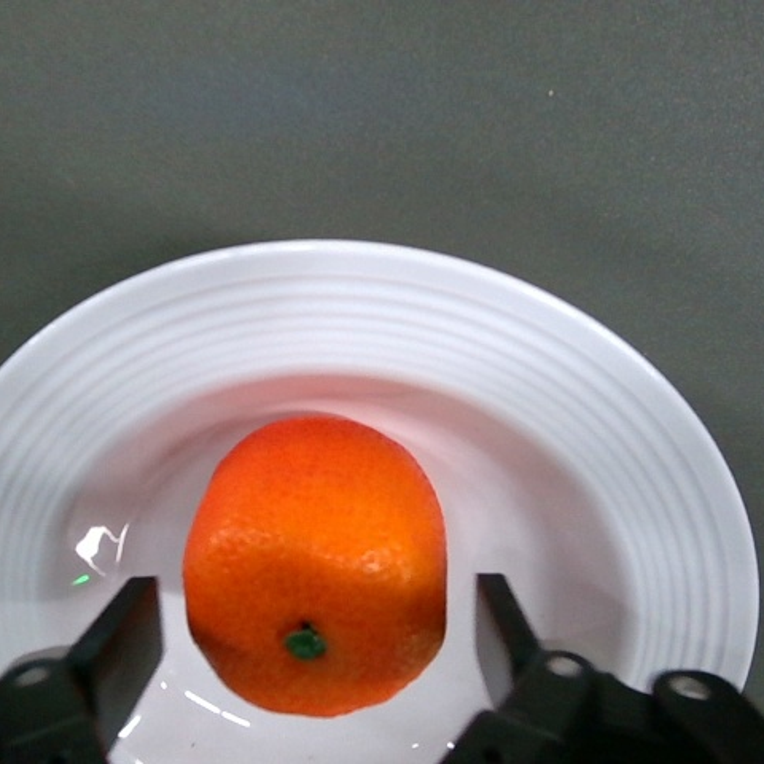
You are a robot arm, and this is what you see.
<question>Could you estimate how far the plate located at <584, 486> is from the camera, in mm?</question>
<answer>about 153 millimeters</answer>
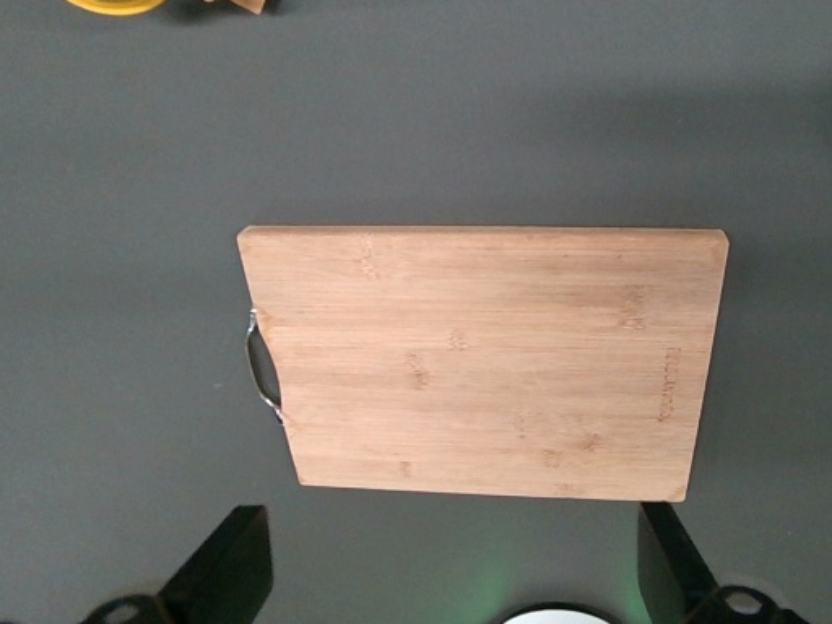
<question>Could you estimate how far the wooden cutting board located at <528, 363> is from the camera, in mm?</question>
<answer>about 463 millimeters</answer>
